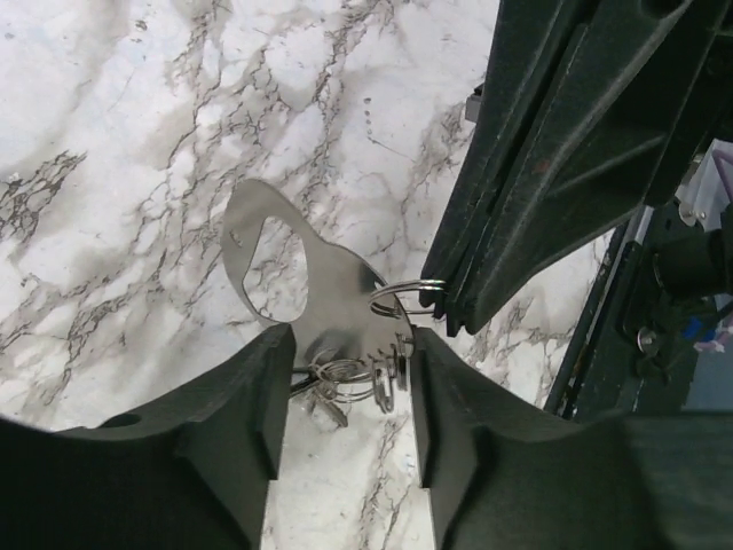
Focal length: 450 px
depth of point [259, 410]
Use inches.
4 in.
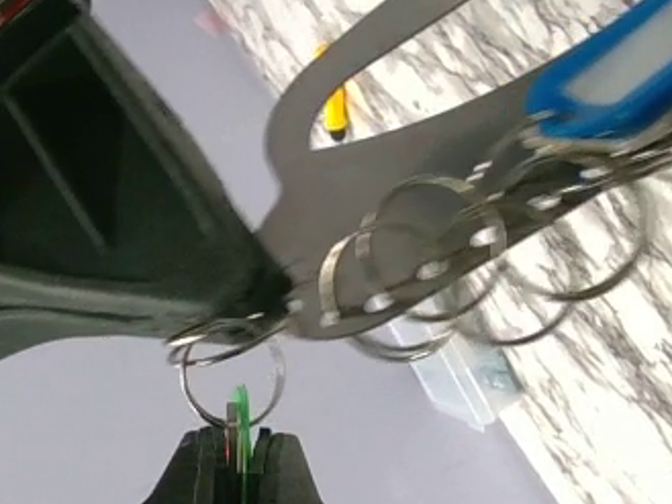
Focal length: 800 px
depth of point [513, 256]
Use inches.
21 in.
